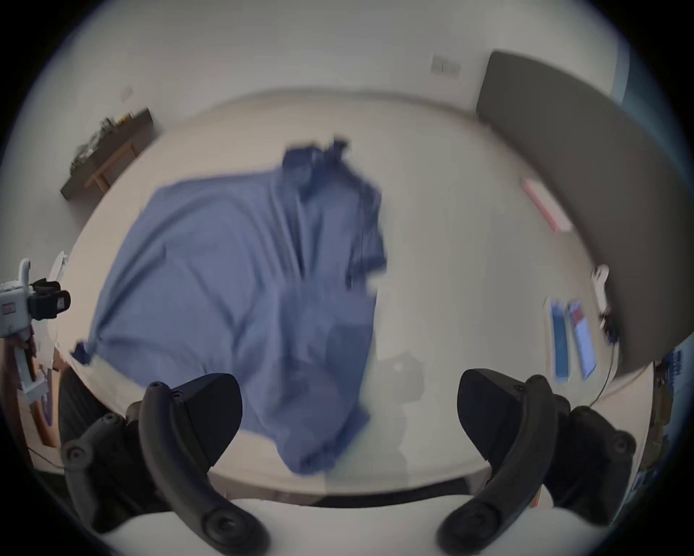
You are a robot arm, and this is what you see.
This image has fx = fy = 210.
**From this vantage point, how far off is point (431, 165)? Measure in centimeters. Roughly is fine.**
About 43 centimeters.

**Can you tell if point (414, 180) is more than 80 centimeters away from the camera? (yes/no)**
No.

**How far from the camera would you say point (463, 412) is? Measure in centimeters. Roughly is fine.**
About 7 centimeters.

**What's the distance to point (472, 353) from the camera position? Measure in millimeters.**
About 233 millimeters.

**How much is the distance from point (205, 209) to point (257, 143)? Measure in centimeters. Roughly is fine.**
About 29 centimeters.

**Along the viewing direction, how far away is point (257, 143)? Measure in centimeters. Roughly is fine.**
About 48 centimeters.

